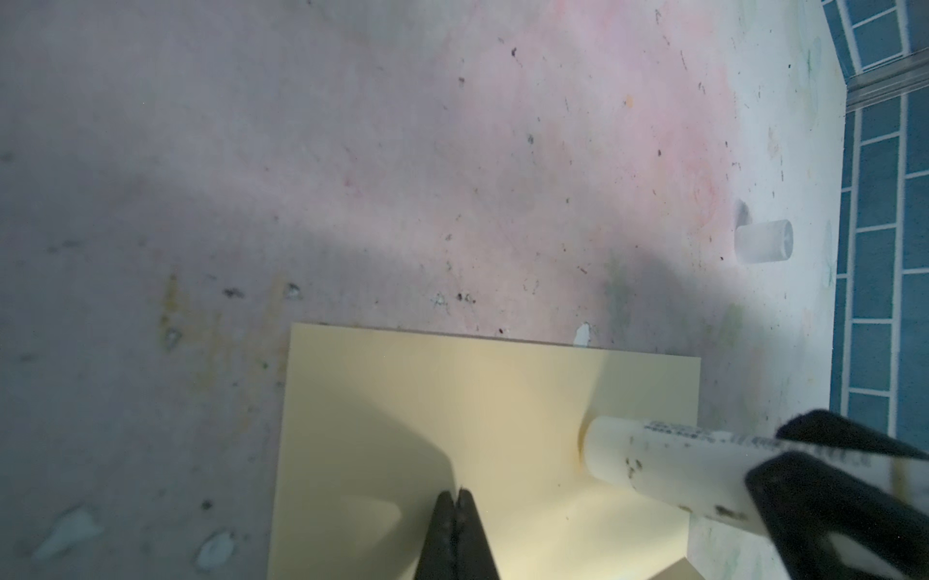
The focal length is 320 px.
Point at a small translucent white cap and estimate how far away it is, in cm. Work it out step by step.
Pixel: (763, 240)
Endpoints: (761, 223), (766, 262)
Apparent span = sqrt((766 - 761)^2 + (262 - 223)^2) = 39 px
Real span ≈ 2.5 cm
Depth = focal length * real span / apparent span = 320 * 2.5 / 39 = 20.5 cm
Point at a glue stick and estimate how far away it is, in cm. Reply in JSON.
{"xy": [654, 462], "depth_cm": 10.7}
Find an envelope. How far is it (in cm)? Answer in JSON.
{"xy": [501, 402], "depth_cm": 11.0}
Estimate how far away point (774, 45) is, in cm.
26.9
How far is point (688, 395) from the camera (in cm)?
18.7
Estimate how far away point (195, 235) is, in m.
0.066
